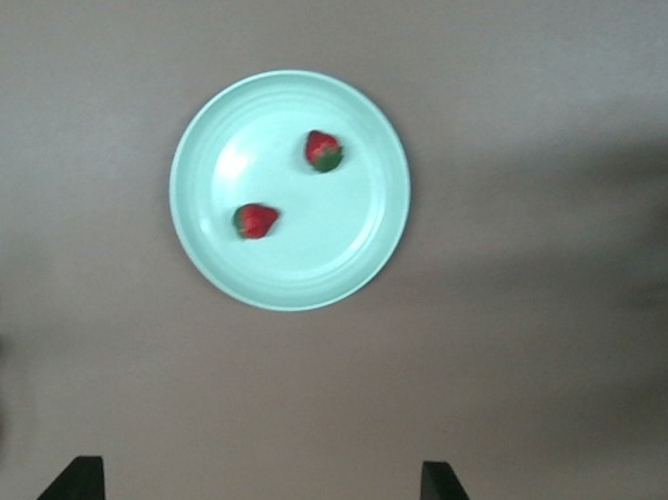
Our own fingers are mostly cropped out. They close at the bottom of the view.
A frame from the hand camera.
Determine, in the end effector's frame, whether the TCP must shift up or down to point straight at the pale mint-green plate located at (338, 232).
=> up
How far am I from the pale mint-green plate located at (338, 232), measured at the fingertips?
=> ~0.331 meters
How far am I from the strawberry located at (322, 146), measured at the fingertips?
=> ~0.322 meters
